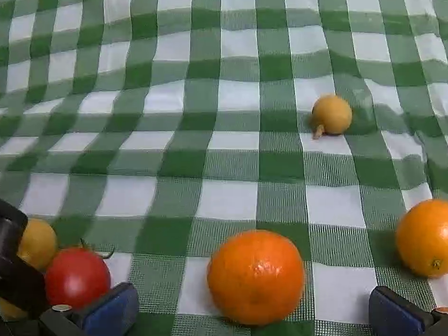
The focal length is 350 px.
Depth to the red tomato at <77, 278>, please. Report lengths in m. 0.139 m
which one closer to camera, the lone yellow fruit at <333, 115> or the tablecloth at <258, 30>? the lone yellow fruit
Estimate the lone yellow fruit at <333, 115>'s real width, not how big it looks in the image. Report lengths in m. 0.031 m
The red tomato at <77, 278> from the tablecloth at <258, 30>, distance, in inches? 10.1 in
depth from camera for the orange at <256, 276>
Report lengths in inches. 5.0 in
